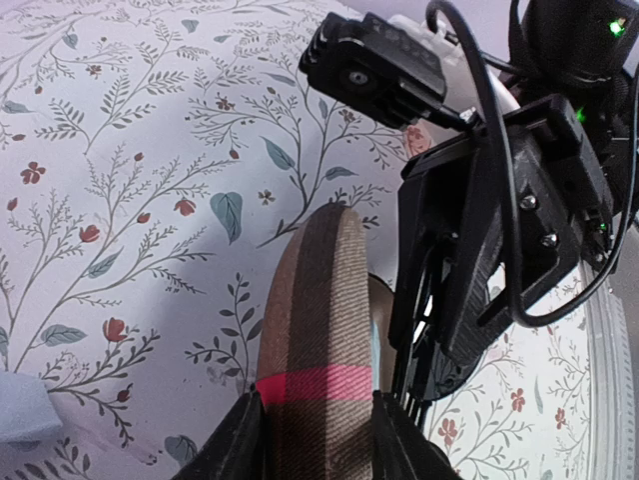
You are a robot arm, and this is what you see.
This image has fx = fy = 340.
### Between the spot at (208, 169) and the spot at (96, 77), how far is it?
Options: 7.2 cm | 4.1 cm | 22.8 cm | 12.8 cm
12.8 cm

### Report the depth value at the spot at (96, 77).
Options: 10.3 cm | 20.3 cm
20.3 cm

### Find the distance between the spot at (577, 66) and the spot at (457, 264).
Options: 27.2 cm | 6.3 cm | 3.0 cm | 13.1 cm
13.1 cm

